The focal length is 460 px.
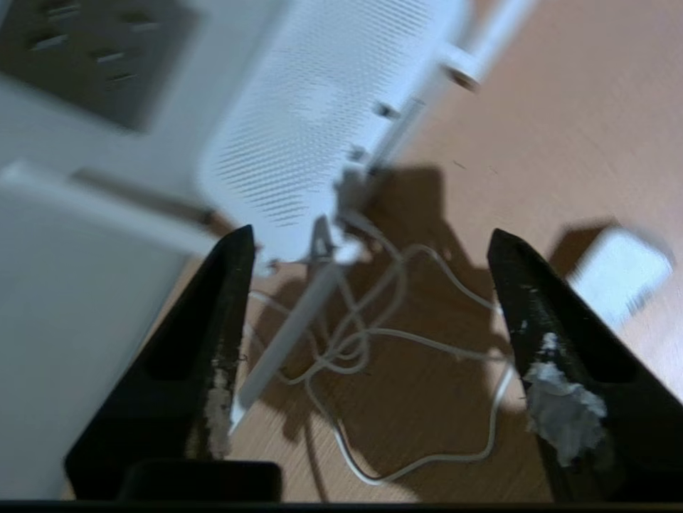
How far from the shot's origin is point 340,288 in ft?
1.12

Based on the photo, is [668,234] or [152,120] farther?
[152,120]

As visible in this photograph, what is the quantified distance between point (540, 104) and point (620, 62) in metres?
0.05

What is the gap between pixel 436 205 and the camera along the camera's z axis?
328 millimetres

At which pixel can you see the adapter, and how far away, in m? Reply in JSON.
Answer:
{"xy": [620, 275], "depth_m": 0.258}

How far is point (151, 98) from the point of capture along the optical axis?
287 millimetres

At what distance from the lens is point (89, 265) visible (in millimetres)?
318

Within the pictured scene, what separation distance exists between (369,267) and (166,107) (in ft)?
0.57

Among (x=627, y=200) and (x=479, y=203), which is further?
(x=479, y=203)

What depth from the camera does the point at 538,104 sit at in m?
0.30

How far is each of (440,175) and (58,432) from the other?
36.9 cm

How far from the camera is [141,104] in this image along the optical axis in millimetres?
284

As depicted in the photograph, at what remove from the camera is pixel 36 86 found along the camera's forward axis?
232 millimetres

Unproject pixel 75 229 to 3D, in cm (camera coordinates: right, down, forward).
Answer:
(-17.2, -1.8, 29.5)

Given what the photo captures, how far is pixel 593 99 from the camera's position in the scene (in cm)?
28.9

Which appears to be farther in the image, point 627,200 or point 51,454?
point 51,454

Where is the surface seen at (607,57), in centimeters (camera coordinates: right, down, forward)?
(16.5, -12.3, 28.9)
